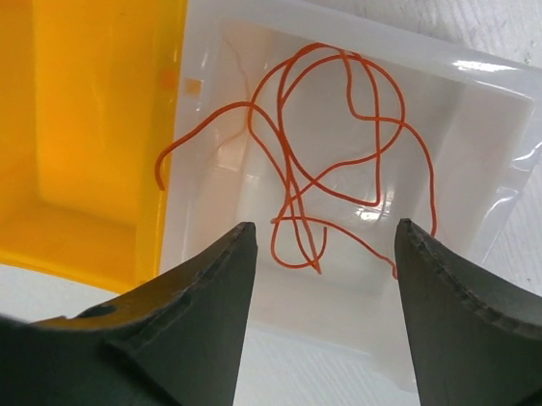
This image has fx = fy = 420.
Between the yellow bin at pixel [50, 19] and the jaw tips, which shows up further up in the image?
The yellow bin at pixel [50, 19] is further up in the image.
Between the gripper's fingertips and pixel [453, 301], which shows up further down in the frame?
Pixel [453, 301] is further down in the frame.
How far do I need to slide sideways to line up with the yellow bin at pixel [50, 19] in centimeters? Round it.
It comes to 14 cm left.
